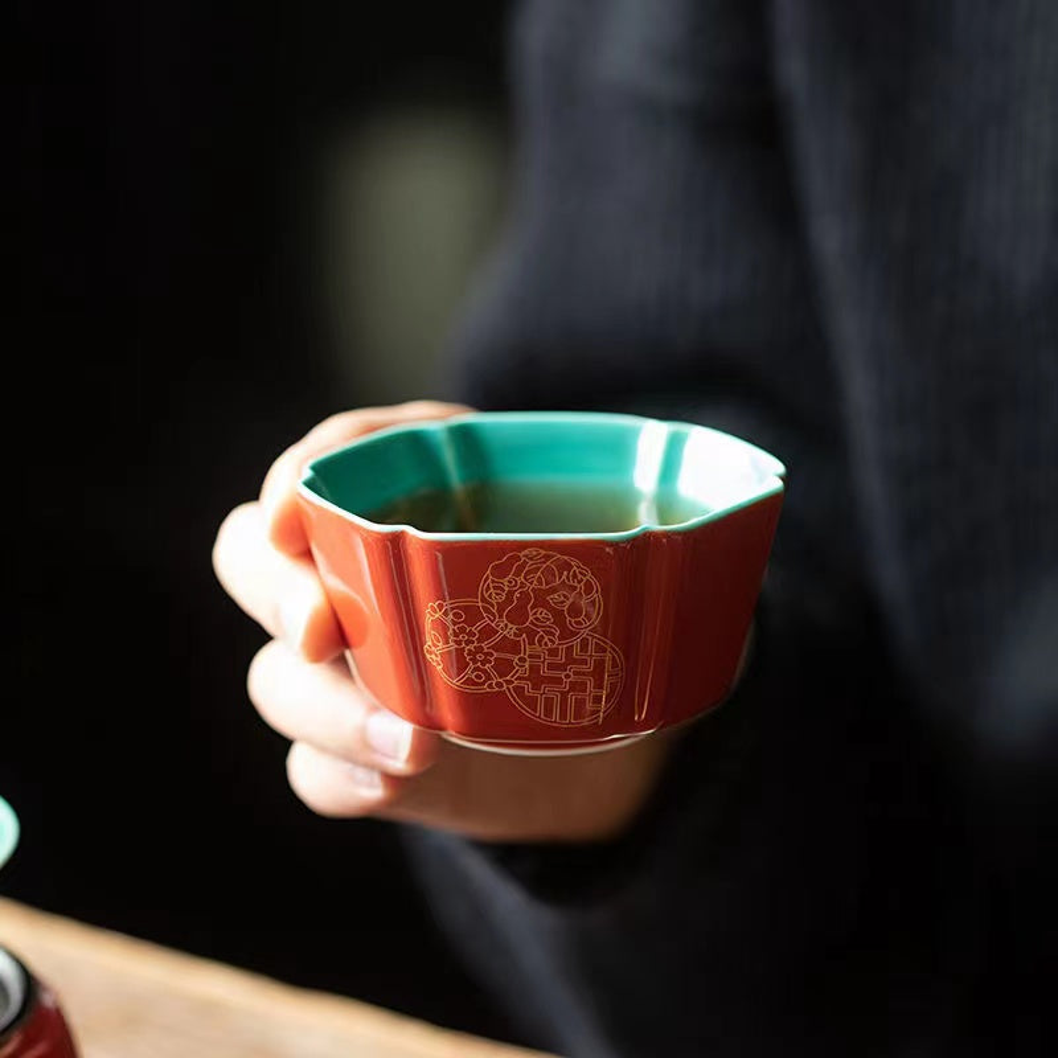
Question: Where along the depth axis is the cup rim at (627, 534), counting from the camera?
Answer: approximately 30.5 cm

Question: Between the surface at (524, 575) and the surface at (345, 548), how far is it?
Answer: approximately 3.3 cm

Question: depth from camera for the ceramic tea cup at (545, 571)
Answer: approximately 30.7 cm

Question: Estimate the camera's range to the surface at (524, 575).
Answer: approximately 30.7 cm

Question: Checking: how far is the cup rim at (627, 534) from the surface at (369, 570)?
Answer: approximately 4.4 cm

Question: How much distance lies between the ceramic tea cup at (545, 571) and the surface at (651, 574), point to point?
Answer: approximately 1.7 cm

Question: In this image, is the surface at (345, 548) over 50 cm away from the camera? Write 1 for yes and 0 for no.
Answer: 0

